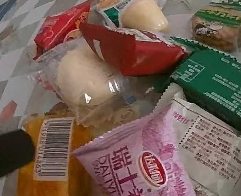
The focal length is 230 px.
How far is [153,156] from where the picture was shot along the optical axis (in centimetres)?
10.5

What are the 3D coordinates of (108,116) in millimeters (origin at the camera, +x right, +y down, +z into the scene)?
(-10, 14, 185)

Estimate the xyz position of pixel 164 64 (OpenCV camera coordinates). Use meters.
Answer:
(0.032, -0.026, 0.167)

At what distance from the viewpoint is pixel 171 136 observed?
109 millimetres

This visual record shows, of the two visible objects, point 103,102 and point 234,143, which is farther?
point 103,102

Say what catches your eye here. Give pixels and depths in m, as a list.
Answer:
- green packet [228,87]: 0.137 m
- pink roll packet [157,187]: 0.099 m
- white sachet [220,143]: 0.126 m

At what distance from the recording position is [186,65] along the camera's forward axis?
0.159 metres

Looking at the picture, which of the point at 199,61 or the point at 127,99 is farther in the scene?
the point at 127,99

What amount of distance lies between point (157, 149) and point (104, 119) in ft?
0.277

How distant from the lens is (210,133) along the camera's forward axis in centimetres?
13.1

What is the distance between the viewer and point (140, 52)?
14.9 centimetres

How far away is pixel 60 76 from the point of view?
183 millimetres

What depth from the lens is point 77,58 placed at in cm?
17.9

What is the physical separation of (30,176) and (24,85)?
163 mm

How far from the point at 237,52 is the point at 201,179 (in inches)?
4.75

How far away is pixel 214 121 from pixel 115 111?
3.25 inches

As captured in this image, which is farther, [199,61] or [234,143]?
[199,61]

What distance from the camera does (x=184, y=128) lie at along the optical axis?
13.8 cm
